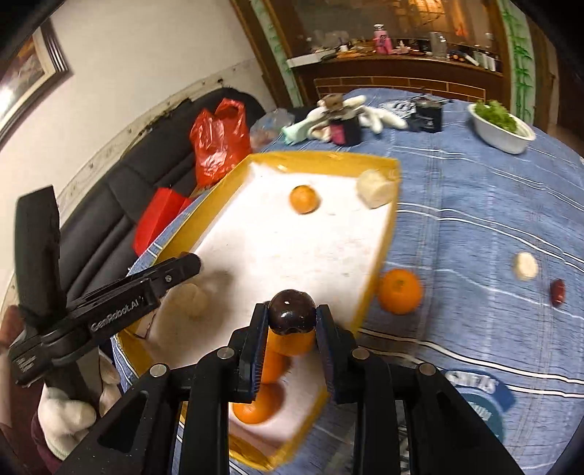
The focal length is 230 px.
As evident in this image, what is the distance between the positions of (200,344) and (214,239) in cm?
14.2

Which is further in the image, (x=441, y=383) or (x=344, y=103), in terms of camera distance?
(x=344, y=103)

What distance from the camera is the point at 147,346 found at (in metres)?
0.213

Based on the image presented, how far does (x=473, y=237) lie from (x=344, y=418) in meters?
0.209

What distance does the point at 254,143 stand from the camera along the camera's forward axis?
3.056 ft

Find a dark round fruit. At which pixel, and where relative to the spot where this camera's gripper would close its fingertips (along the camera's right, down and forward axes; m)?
[291,309], offset (0.000, -0.007, -0.015)

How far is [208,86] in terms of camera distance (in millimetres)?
1145

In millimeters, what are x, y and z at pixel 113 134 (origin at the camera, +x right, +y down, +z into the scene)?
(-971, -653, 826)

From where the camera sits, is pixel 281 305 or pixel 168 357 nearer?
pixel 281 305

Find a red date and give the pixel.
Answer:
(557, 291)

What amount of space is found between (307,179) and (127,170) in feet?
3.372

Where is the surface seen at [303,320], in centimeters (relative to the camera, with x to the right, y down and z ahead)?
(0.8, 3.6, 11.3)

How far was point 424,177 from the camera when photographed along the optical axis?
0.247 m

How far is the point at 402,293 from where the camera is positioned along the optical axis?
0.492 feet

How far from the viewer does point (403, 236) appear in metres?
0.208

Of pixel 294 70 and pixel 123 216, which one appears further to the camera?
pixel 294 70

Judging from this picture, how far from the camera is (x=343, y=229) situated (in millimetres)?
237

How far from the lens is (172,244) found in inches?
10.21

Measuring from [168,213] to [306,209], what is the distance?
66.4 centimetres
